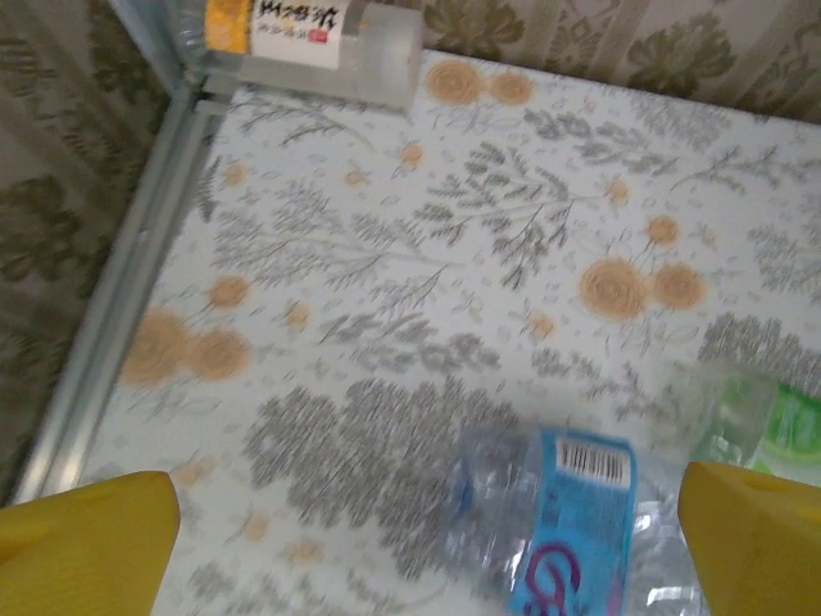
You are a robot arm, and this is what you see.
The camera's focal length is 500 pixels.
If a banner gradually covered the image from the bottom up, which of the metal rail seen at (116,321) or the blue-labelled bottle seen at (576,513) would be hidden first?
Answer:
the blue-labelled bottle
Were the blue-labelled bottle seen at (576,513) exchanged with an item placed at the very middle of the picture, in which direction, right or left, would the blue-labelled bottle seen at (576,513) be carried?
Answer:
left
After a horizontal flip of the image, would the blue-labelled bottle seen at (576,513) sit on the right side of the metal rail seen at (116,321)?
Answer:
no
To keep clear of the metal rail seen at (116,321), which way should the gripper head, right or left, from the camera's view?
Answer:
right
